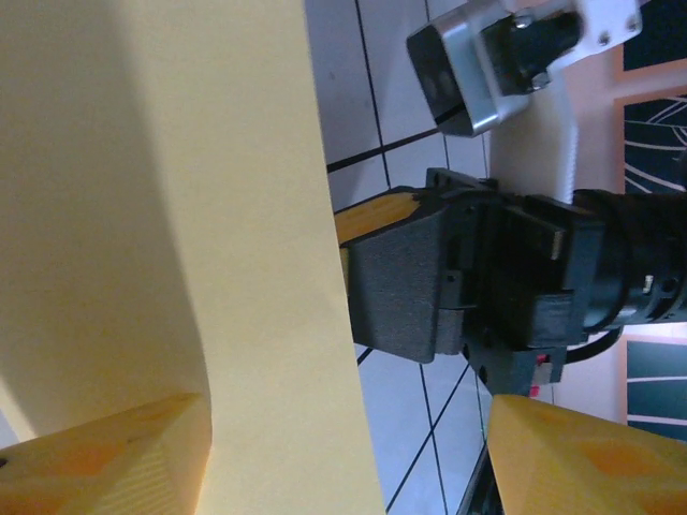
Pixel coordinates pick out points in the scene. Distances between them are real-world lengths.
Between pixel (599, 19) and pixel (426, 363), the distance is 12.4 cm.
The vector from pixel (179, 453) to pixel (509, 481) has a length of 6.4 cm.
Measured from the camera, pixel (381, 225) is 14.7 cm away.
As far as I can tell, pixel (426, 363) is 16.0 cm from the camera.
Comparing pixel (513, 246) and pixel (179, 453), the smaller distance from the camera belongs to pixel (179, 453).
Depth comparison of pixel (159, 479) and pixel (599, 19): the farther is pixel (599, 19).
